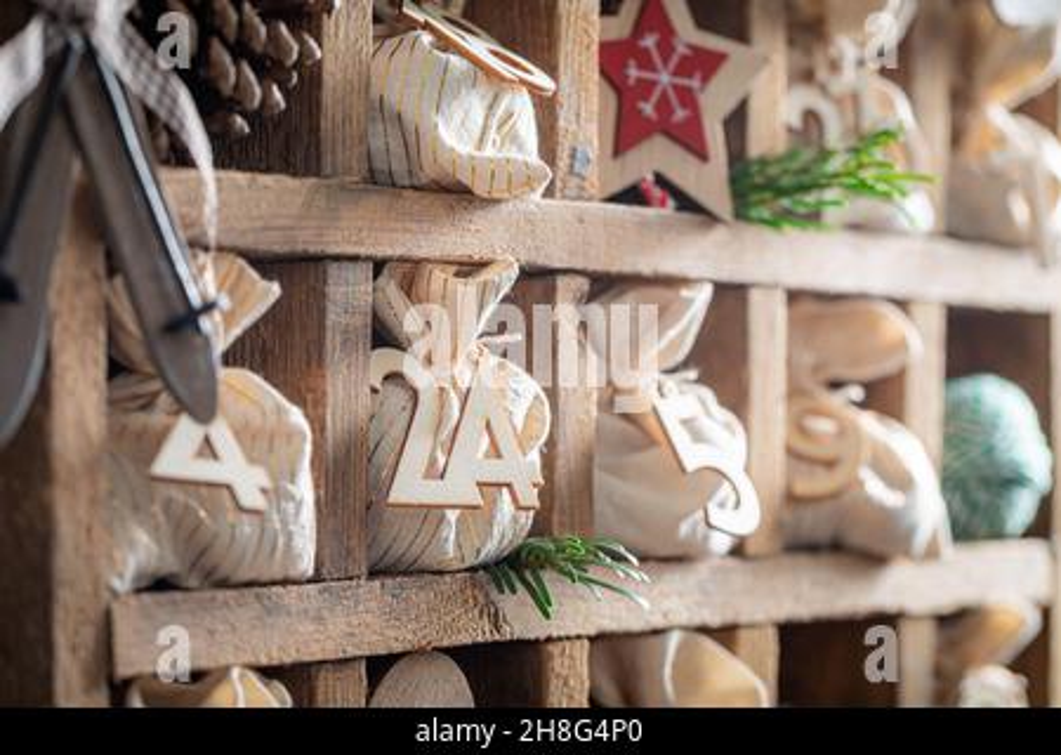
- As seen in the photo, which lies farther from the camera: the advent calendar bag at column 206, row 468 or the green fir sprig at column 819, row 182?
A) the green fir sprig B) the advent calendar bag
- A
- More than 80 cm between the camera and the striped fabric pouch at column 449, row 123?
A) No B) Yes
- B
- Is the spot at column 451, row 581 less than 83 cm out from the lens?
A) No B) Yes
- A
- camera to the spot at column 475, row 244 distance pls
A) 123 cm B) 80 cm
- A
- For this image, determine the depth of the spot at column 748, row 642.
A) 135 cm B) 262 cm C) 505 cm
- A
